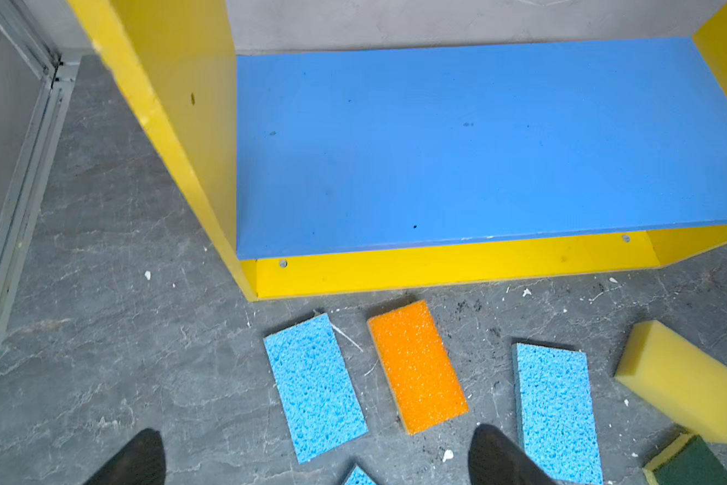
(1) If the yellow sponge at [668, 371] is struck on the side facing toward the orange sponge at [419, 371], which way does it get knocked from the camera's view, left or right? Answer in JSON.
Solution: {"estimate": "right"}
(2) If air were blown at the light blue sponge at [558, 428] from the photo's middle outward, which way would the light blue sponge at [558, 428] be pushed, left or right? Answer in JSON.
Solution: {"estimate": "right"}
(3) Suppose a coordinate system puts the yellow sponge at [668, 371] at a lower x than the light blue sponge at [558, 428]. Toward which image side, right or left, does x increase? Answer in JSON.
Solution: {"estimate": "left"}
